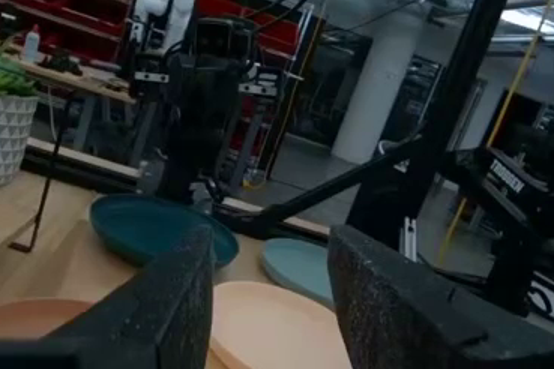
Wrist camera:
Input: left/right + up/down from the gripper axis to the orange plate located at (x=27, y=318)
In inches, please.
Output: Shift 7.2 in left and 7.9 in down.
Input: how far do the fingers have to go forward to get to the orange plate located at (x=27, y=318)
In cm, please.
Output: It's 23.9 cm.
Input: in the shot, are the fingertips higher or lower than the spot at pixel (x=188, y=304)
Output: In the shot, the fingertips appear higher than the spot at pixel (x=188, y=304).
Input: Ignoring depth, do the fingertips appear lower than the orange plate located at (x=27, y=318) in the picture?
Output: No.
